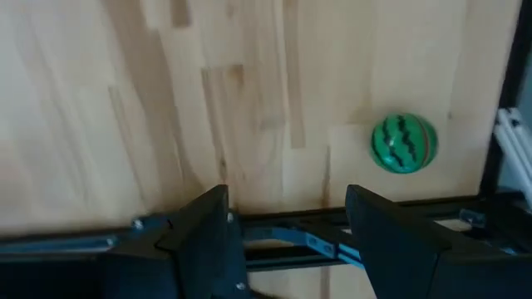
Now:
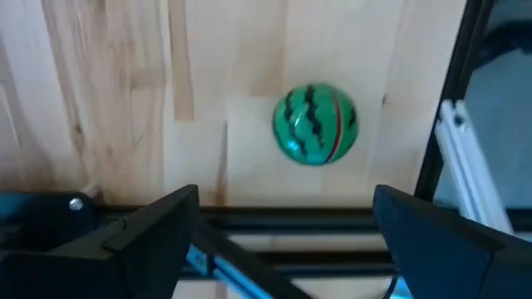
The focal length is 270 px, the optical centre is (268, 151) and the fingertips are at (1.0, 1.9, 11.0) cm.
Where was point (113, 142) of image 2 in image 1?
[246, 170]
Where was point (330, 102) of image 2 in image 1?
[417, 127]
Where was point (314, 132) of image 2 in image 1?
[410, 151]
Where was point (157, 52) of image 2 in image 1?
[279, 104]
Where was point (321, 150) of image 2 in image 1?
[414, 163]
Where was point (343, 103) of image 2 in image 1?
[426, 126]
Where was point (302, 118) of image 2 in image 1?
[397, 141]
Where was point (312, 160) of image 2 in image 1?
[406, 170]
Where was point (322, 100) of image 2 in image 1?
[411, 127]
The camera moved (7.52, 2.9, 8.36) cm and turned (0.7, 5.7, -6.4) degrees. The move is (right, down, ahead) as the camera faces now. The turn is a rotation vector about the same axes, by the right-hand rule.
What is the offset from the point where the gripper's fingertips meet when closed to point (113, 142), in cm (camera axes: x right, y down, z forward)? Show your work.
Match in image 1: (246, 170)
Lens distortion: small
With the camera's turn undone = (246, 170) rotated by (-0.7, -5.7, 6.4) degrees = (216, 169)
Shift in x = 216 − 113 = 103 px
Pixels from centre = 216 − 268 = -52 px
Depth = (focal length × move right − pixels from centre × move ahead) ÷ shift = (270 × 7.52 − (-52) × 8.36) ÷ 103 = (2030.4 − (-434.72)) ÷ 103 = 2465.12 ÷ 103 = 23.9 cm
Right of the camera = (x − centre x) × depth ÷ focal length = (113 − 268) × 23.9 ÷ 270 = -13.7 cm
Down from the camera = (y − centre y) × depth ÷ focal length = (142 − 151) × 23.9 ÷ 270 = -0.8 cm
Offset = (right, down, depth) − fingertips = (-13.7, -0.8, 23.9) − (1.0, 1.9, 11.0) = (-14.7, -2.7, 12.9) cm
Would closing now pinch that exact spot? no
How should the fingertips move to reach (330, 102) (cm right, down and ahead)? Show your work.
Match in image 1: (417, 127)
Lens distortion: small
With the camera's turn undone = (417, 127) rotated by (-0.7, -5.7, 6.4) degrees = (385, 146)
Shift in x = 385 − 330 = 55 px
Pixels from centre = 385 − 268 = 117 px
Depth = (focal length × move right − pixels from centre × move ahead) ÷ shift = (270 × 7.52 − 117 × 8.36) ÷ 55 = (2030.4 − 978.12) ÷ 55 = 1052.28 ÷ 55 = 19.1 cm
Right of the camera = (x − centre x) × depth ÷ focal length = (330 − 268) × 19.1 ÷ 270 = 4.4 cm
Down from the camera = (y − centre y) × depth ÷ focal length = (102 − 151) × 19.1 ÷ 270 = -3.5 cm
Offset = (right, down, depth) − fingertips = (4.4, -3.5, 19.1) − (1.0, 1.9, 11.0) = (3.4, -5.4, 8.1) cm
Would closing now pinch that exact spot? no
